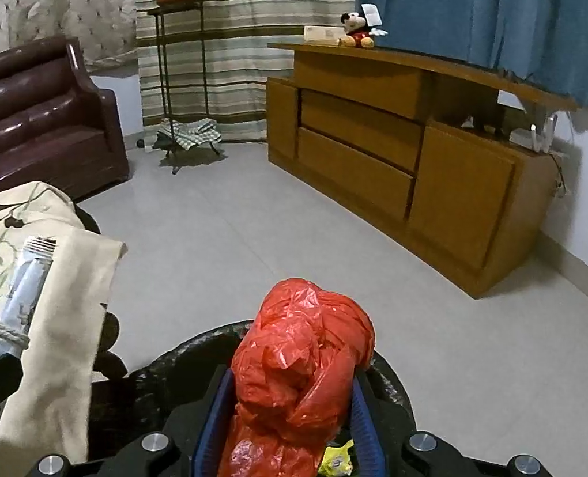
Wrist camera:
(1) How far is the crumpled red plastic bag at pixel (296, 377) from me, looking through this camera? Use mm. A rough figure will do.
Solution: Depth: 94 mm.
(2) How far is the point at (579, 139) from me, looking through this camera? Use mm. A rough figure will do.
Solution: Depth: 1016 mm.
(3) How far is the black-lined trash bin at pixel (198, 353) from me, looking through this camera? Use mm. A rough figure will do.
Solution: Depth: 320 mm.
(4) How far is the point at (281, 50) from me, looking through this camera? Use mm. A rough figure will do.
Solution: Depth: 1925 mm.
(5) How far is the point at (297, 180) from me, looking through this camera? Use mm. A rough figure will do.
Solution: Depth: 1796 mm.
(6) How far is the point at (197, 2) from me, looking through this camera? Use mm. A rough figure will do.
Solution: Depth: 1590 mm.
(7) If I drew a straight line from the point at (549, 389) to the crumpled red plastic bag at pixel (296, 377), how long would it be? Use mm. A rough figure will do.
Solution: They're about 1051 mm apart.
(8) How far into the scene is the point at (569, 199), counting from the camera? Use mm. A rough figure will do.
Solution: 1119 mm, roughly.
